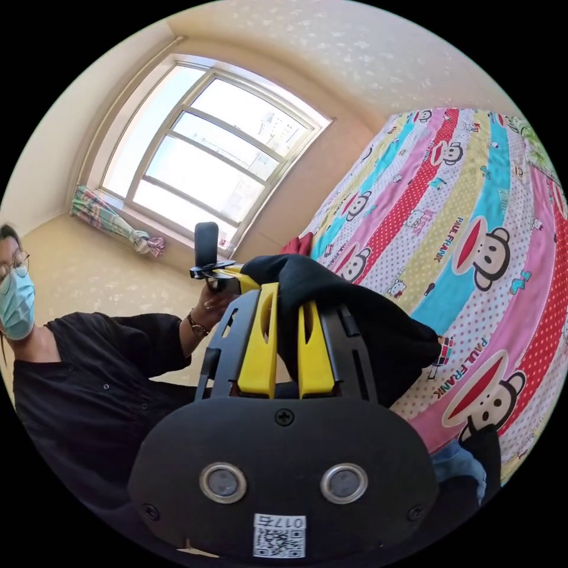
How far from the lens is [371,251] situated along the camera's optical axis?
0.631 metres

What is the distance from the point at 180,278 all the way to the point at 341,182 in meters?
1.824

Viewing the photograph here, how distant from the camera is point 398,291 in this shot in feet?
1.554

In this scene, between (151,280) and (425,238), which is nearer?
(425,238)

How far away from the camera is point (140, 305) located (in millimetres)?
1058

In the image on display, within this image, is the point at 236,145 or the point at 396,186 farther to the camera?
the point at 236,145

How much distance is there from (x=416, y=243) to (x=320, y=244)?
23.29 inches

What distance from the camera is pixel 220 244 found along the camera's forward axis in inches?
69.70

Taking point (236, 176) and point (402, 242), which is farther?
point (236, 176)

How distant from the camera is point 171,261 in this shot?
1632 mm

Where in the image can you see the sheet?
(474,236)

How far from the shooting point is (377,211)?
673 millimetres

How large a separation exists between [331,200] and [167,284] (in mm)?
1682

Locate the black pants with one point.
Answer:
(393, 340)

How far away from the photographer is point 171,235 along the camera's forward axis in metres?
1.511

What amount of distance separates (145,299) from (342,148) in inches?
92.53

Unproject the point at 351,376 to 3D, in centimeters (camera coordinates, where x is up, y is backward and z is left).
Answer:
(-3.6, -6.1, -2.8)

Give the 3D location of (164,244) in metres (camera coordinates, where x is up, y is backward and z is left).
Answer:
(0.501, -1.494, 1.324)

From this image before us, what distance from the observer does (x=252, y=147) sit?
4.490ft
